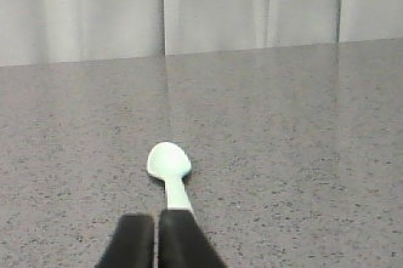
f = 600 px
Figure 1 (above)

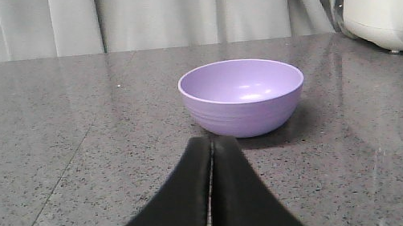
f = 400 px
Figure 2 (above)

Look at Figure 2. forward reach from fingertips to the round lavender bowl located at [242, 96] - 13 in
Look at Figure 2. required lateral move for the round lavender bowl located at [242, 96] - Right
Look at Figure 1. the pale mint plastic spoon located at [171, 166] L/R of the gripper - Right
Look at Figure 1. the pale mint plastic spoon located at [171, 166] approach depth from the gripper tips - 11 in
